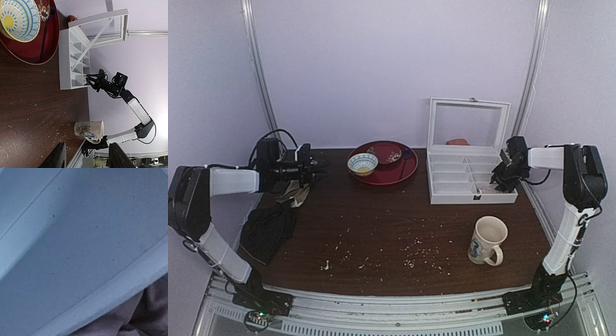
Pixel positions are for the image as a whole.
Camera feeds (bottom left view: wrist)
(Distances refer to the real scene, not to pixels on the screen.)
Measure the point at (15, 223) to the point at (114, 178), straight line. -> Roughly 2.3 in in a straight line.
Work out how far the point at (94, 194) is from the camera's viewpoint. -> The point at (94, 194) sits about 4.2 in away.
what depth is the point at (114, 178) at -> The camera is 4.1 in from the point at (114, 178).
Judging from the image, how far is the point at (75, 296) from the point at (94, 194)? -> I'd say 2.1 in.
